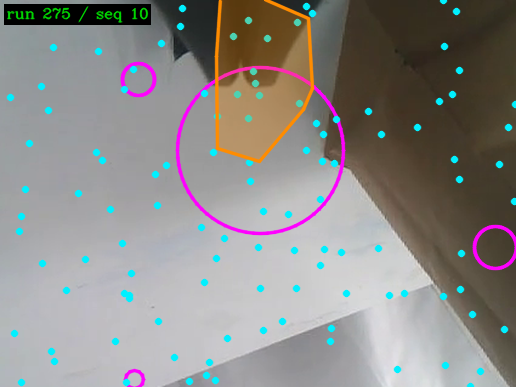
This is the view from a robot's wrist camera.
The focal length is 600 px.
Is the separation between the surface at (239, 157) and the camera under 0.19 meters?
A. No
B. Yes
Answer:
A
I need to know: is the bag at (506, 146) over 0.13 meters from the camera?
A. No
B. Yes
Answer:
B
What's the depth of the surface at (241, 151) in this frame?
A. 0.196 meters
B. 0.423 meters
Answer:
B
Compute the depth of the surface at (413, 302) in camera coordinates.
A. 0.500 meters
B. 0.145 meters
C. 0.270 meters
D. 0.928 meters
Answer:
D
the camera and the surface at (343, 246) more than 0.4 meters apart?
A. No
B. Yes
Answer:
B
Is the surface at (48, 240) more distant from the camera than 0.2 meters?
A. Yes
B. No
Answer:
A
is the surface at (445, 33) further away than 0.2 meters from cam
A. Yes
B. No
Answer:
A
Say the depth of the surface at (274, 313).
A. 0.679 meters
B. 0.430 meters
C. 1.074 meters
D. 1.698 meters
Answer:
A
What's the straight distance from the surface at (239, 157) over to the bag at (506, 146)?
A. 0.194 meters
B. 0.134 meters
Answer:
A
